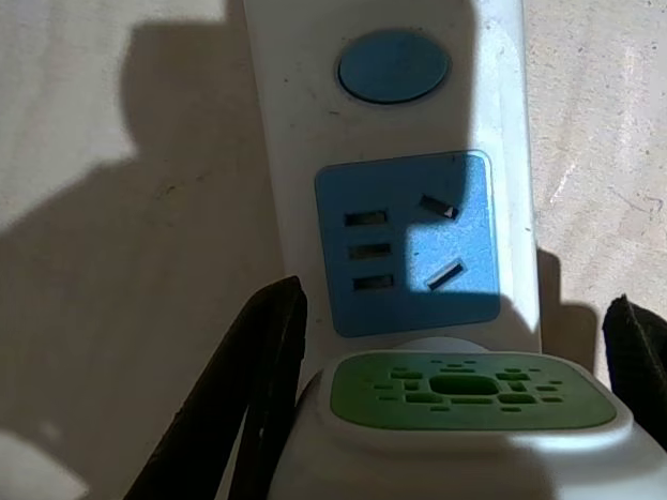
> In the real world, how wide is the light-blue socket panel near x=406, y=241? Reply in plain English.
My estimate is 31 millimeters.
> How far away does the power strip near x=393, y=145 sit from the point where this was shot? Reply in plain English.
Roughly 120 millimeters.
